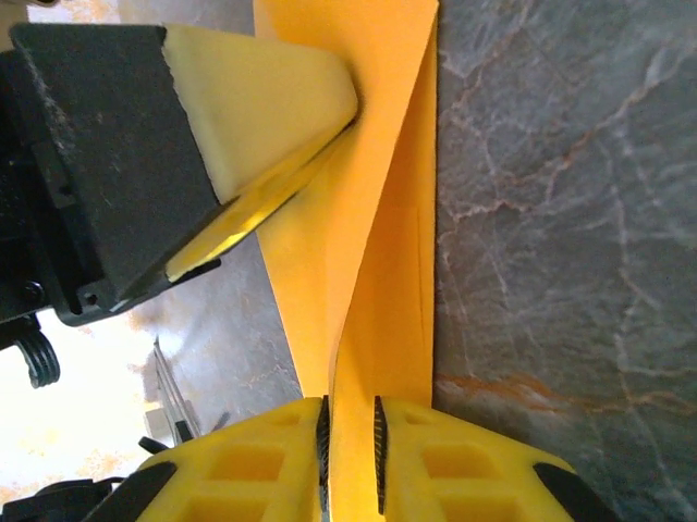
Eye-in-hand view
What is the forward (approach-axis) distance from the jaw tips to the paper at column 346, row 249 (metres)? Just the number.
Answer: 0.026
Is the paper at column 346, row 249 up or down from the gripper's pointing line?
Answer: up
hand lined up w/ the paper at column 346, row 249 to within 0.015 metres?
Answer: no
